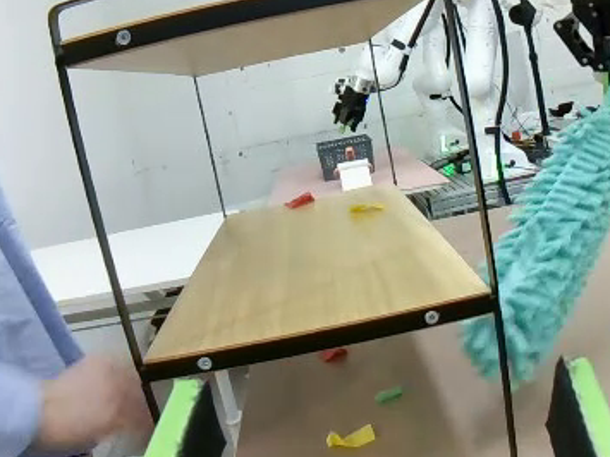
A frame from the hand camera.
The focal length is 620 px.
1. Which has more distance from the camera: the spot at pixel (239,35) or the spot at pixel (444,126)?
spot at pixel (444,126)
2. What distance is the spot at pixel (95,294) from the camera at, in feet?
3.8
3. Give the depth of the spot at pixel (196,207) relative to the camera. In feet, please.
12.0
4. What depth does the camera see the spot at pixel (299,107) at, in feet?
11.8
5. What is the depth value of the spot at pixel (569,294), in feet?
1.5
